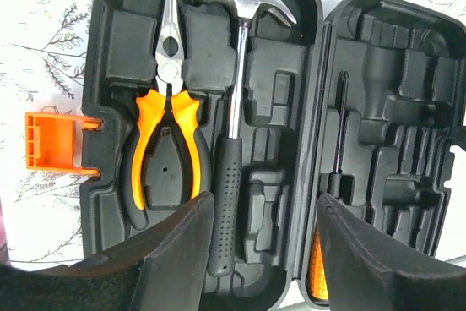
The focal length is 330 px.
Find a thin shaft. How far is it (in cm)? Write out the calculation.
Location: (235, 106)
Endpoints: (233, 138), (243, 22)
Size in pixels = sqrt((243 - 233)^2 + (138 - 22)^2) = 116 px
Physical size ≈ 8.0 cm
Depth = focal length * physical size / size in pixels = 330 * 8.0 / 116 = 22.8 cm
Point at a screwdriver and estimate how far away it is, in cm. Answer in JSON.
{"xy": [317, 280], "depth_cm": 27.0}
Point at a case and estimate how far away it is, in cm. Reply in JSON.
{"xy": [403, 53], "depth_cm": 27.8}
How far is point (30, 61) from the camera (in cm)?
20.1
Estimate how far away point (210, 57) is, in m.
0.22
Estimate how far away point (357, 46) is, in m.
0.27
